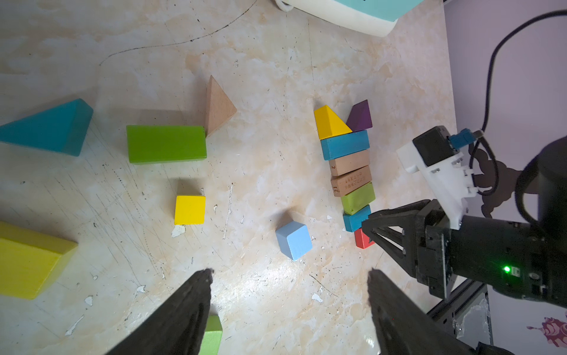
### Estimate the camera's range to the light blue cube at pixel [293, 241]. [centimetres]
23.0

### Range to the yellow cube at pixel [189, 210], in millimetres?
183

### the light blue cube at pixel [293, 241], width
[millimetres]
40

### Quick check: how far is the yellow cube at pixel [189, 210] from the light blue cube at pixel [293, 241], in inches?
4.6

